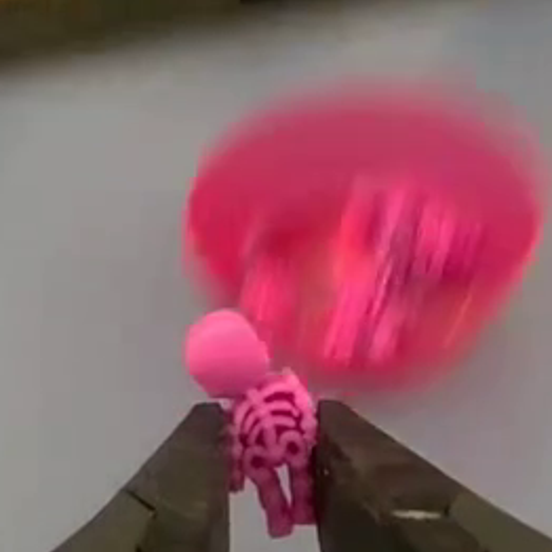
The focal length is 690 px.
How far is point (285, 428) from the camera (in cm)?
10.0
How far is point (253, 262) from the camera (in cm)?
27.6
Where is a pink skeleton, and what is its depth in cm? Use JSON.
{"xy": [264, 397], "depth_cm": 10.1}
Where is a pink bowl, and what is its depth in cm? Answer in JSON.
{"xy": [344, 135], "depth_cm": 27.8}
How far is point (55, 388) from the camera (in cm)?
27.0
